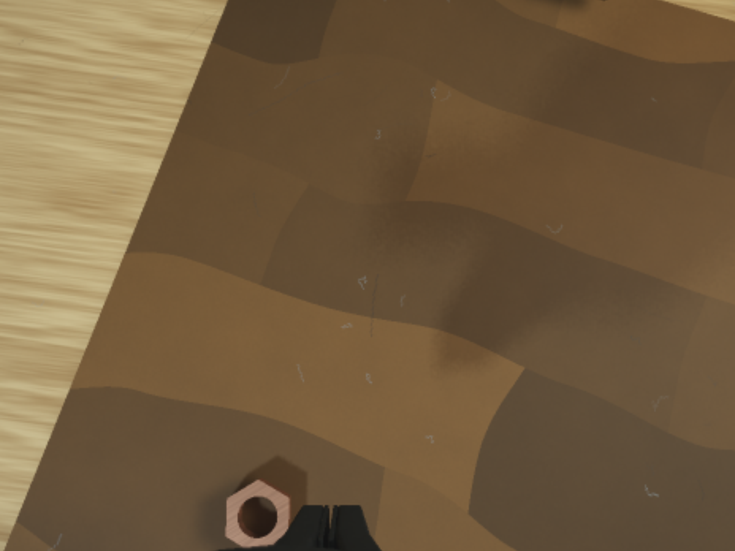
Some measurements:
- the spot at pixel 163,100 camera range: 25.7 cm
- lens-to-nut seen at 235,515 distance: 21.6 cm
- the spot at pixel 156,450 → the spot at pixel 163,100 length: 12.6 cm
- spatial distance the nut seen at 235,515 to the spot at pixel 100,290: 9.0 cm
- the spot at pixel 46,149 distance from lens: 25.1 cm
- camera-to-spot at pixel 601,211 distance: 25.6 cm
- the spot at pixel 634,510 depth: 23.3 cm
